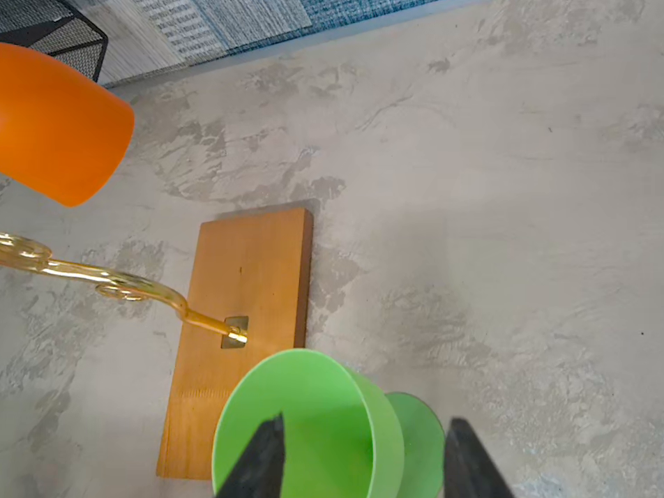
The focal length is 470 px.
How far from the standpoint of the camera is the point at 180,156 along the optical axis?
0.57m

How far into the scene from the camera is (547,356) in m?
0.34

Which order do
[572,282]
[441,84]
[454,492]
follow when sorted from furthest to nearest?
[441,84] → [572,282] → [454,492]

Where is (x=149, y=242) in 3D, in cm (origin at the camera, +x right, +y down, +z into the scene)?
(-20.3, -1.1, 54.9)

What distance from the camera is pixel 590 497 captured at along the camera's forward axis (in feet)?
1.02

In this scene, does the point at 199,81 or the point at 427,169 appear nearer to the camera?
the point at 427,169

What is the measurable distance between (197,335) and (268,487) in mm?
383

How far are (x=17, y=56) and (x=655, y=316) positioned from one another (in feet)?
1.47

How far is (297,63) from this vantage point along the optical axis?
0.55m

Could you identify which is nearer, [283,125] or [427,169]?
[427,169]

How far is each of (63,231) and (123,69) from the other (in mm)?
232

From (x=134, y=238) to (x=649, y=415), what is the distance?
513 millimetres

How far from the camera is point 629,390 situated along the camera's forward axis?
0.32 m

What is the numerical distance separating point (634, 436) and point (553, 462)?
0.05 metres

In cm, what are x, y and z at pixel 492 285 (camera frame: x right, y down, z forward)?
(12.9, 2.6, 37.4)

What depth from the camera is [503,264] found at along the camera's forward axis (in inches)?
14.74

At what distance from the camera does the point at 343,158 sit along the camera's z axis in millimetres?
473

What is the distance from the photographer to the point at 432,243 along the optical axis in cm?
40.6

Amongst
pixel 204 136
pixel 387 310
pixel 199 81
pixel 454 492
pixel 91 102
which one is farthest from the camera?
pixel 199 81

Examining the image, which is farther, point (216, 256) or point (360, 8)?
point (360, 8)

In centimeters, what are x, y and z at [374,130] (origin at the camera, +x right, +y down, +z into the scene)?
(4.4, -11.5, 46.8)

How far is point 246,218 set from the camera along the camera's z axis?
47.3cm

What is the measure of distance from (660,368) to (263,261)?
320 mm
